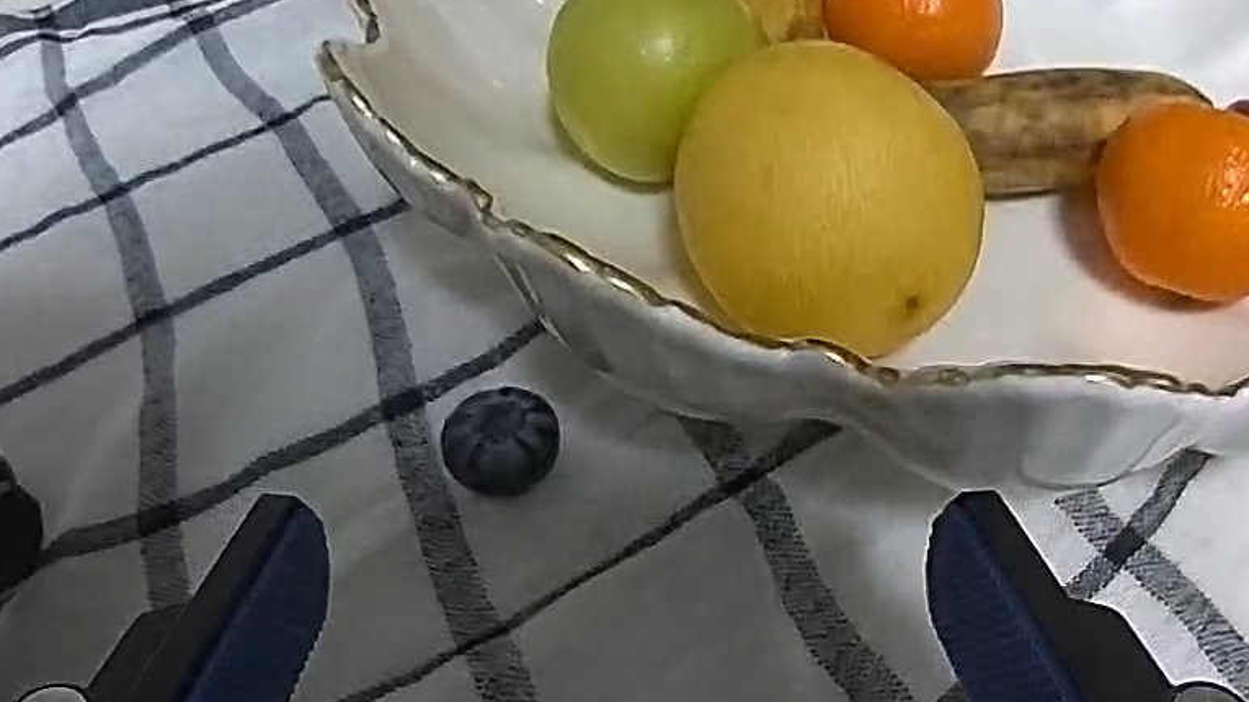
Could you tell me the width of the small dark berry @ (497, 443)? approx. 0.8 inches
